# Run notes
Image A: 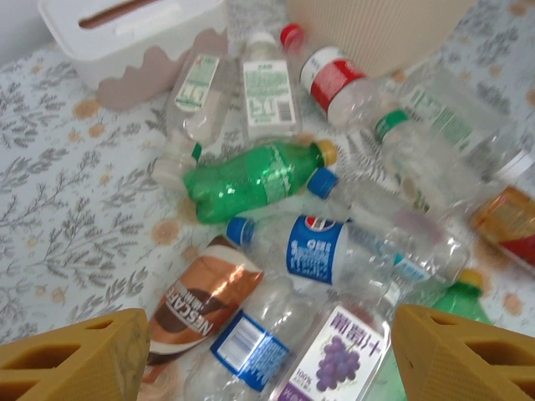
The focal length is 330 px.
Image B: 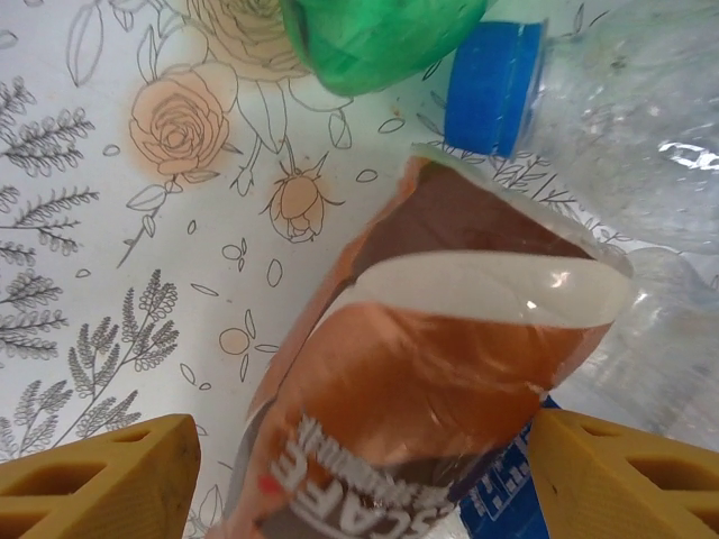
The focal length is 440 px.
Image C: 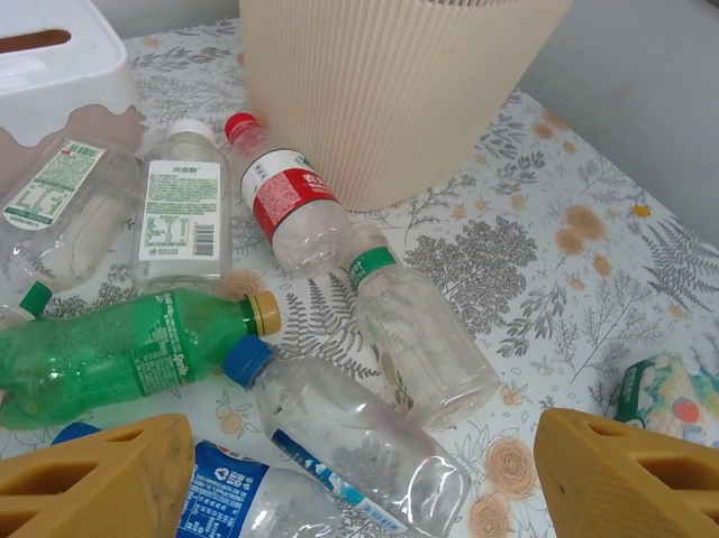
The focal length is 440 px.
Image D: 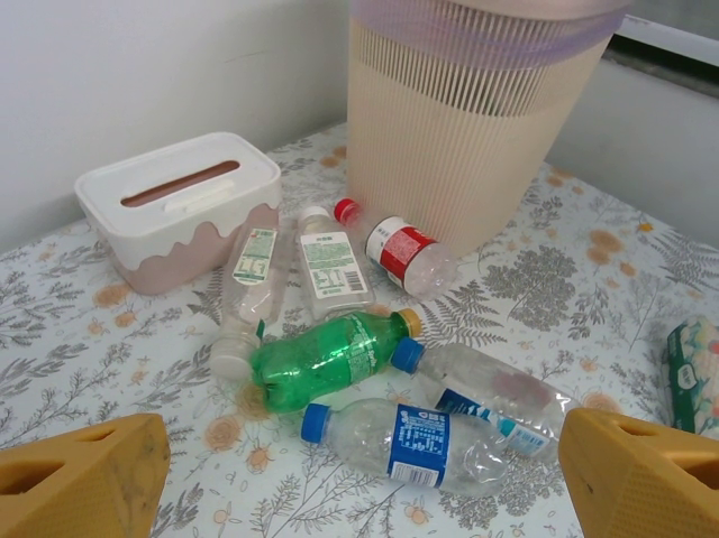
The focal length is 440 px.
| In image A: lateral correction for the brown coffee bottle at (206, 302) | left |
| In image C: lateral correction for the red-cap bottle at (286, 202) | left 53 millimetres |
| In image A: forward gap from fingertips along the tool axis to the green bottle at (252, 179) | 229 millimetres |
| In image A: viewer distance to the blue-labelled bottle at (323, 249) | 277 millimetres |
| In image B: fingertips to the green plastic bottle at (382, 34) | 80 millimetres |
